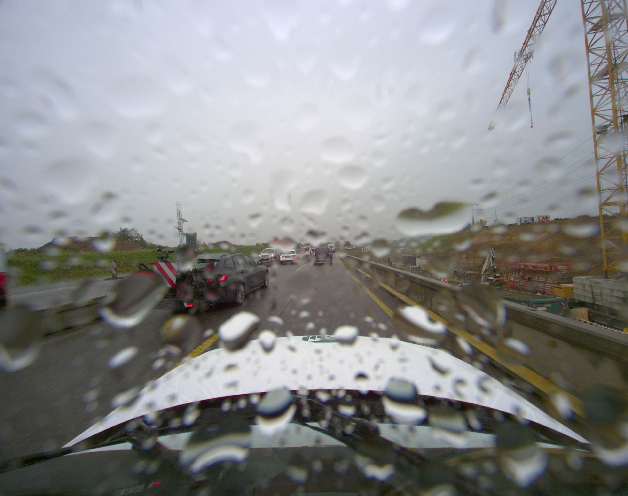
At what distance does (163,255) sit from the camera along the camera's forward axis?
4.71 m

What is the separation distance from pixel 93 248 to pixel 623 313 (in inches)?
1210

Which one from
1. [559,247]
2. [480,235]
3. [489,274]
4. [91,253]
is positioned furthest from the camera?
[480,235]

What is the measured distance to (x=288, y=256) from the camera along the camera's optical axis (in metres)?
22.2

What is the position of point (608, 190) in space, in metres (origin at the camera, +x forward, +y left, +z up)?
(18.18, -22.44, 4.28)

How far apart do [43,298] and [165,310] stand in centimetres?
310

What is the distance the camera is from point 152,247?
470 centimetres

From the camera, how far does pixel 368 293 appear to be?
24.7ft

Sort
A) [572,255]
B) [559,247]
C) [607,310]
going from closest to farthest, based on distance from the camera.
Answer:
[607,310], [572,255], [559,247]

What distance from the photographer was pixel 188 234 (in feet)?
15.8

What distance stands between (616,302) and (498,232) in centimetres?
7266

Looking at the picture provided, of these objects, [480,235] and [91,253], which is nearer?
[91,253]

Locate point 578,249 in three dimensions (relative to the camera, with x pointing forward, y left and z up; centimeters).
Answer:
(5344, -5918, -74)

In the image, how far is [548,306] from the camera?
16.7 metres

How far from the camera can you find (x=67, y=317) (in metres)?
4.85

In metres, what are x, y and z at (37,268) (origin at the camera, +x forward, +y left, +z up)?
(5.12, 6.12, -0.48)

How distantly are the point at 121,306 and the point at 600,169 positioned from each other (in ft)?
99.5

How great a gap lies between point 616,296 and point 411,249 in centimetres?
1701

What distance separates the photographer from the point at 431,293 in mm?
4635

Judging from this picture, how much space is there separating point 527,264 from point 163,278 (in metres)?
52.5

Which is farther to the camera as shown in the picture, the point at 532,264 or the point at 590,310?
the point at 532,264

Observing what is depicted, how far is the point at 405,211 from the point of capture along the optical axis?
13.5m

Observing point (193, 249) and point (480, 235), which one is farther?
point (480, 235)
